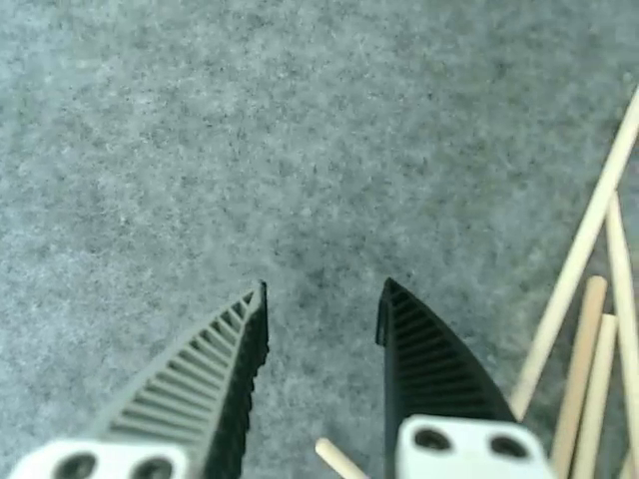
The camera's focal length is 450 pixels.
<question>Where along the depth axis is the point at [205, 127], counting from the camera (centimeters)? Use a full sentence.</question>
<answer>The point at [205, 127] is at a depth of 15.8 cm.</answer>
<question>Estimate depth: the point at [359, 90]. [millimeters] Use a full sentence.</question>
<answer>The point at [359, 90] has a depth from the camera of 159 mm.</answer>
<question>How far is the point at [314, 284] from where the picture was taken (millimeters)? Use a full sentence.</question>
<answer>The point at [314, 284] is at a depth of 158 mm.</answer>
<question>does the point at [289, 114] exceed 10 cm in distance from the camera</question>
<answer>Yes</answer>
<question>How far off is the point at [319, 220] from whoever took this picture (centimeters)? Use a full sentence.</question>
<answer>Measured from the camera, the point at [319, 220] is 15.8 cm away.</answer>
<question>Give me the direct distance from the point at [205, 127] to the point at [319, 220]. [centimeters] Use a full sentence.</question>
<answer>The segment joining the point at [205, 127] and the point at [319, 220] has a length of 5.2 cm.</answer>
